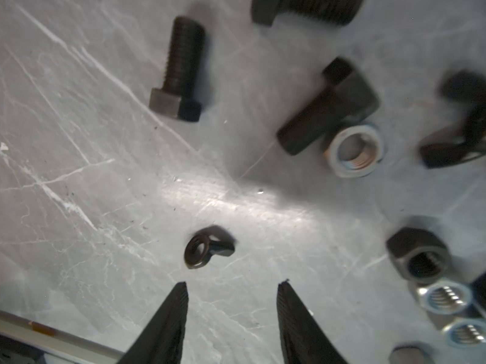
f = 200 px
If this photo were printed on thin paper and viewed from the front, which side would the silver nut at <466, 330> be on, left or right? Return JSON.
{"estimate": "right"}

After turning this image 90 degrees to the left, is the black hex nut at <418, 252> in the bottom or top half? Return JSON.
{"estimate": "top"}

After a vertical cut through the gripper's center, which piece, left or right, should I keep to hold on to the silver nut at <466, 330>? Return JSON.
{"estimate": "right"}

